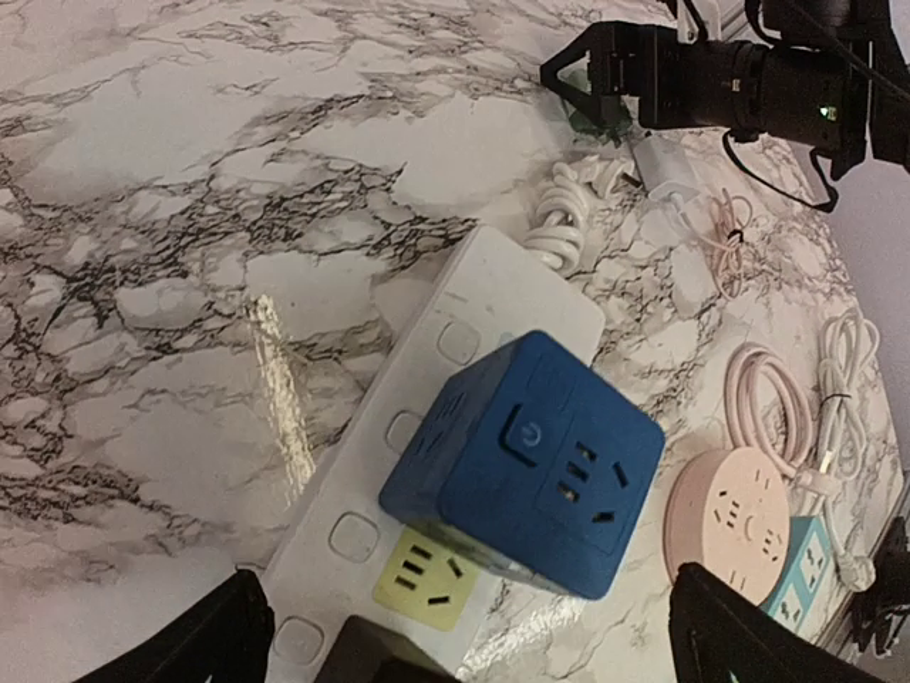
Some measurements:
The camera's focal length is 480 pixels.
**Straight-line distance, gripper fingertips to the white power strip (centimeters)? Round it. Digits only.**
13

